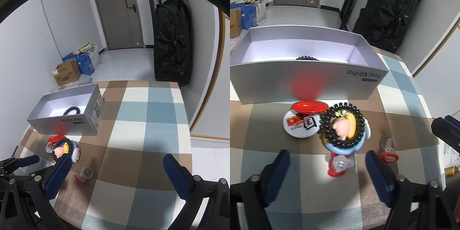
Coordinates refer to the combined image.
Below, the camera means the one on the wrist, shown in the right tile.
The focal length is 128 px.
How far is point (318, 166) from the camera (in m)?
0.126
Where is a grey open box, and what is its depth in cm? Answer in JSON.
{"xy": [306, 81], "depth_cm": 12.9}
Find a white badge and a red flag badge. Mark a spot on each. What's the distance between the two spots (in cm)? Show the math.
White badge: at (301, 124), depth: about 13.5 cm
Red flag badge: at (309, 106), depth: about 13.6 cm
Offset in the image plane: about 2.1 cm
Depth offset = 13.6 - 13.5 = 0.1 cm
Total distance = sqrt(offset in the image plane^2 + depth offset^2) = sqrt(2.1^2 + 0.1^2) = 2.1 cm
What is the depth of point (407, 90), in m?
0.236
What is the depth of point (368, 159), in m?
0.103
